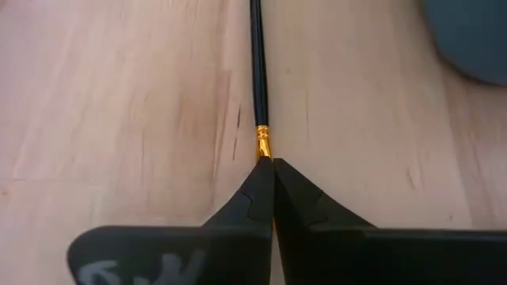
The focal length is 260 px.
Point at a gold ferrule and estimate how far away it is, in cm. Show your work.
Pixel: (263, 142)
Opposite edges: (262, 125), (265, 156)
Span in pixels = √((265 − 262)² + (156 − 125)²) = 31 px
True span ≈ 1.3 cm
Distance = focal length × true span ÷ span in pixels = 260 × 1.3 ÷ 31 = 10.9 cm
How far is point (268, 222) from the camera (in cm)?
6.0
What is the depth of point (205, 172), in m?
0.107
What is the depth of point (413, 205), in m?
0.103
